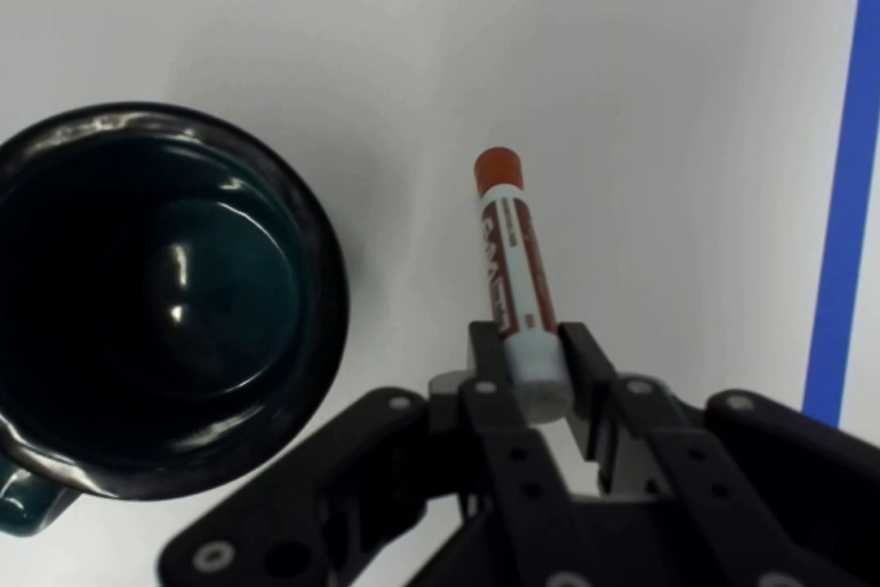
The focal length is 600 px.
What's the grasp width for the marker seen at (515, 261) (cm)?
1.7 cm
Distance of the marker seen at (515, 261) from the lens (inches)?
7.1 in
